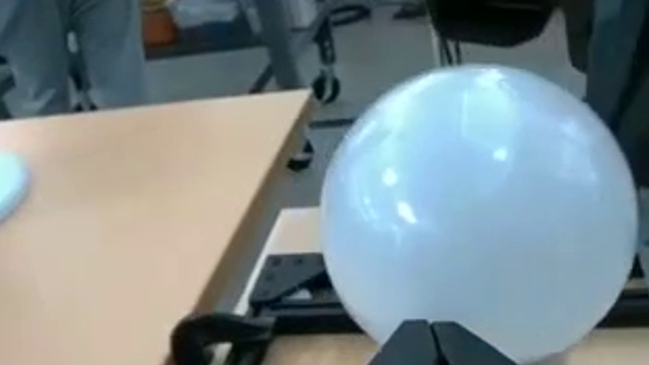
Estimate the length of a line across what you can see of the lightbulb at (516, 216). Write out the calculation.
True size: about 6.1 cm
Opposite edges: (323, 186), (635, 235)
Apparent size = sqrt((635 - 323)^2 + (235 - 186)^2) = 316 px
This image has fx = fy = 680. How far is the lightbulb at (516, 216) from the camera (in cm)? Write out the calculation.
Distance from the camera = focal length * true size / apparent size = 680 * 6.1 / 316 = 13.1 cm
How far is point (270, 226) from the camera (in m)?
0.707
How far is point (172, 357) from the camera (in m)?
0.517
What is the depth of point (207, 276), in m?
0.595
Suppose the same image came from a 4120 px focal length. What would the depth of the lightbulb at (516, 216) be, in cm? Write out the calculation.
Distance from the camera = focal length * true size / apparent size = 4120 * 6.1 / 316 = 79.5 cm
